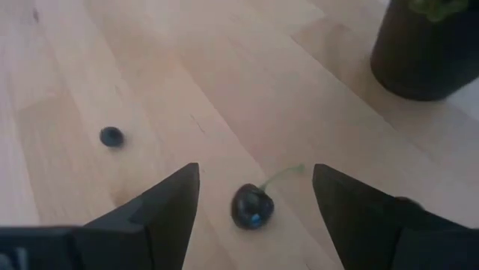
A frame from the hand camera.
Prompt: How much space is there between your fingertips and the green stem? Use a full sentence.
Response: From the fingertips, the distance to the green stem comes to 66 millimetres.

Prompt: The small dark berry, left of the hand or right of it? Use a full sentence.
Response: To reach the small dark berry, the hand has to go left.

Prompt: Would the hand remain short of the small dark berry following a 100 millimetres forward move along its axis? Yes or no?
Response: No.

